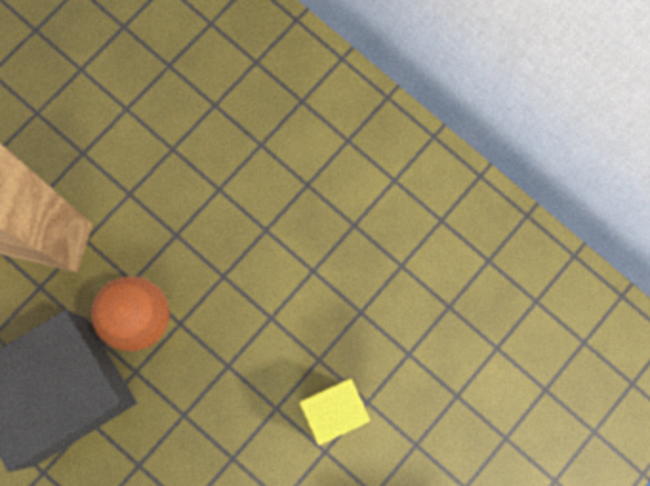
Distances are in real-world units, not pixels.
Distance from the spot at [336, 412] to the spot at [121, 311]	17.2 centimeters
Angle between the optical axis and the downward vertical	13°
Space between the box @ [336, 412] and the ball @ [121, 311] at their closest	11.6 centimeters
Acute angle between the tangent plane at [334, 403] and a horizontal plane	0°
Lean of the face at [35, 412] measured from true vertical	90°
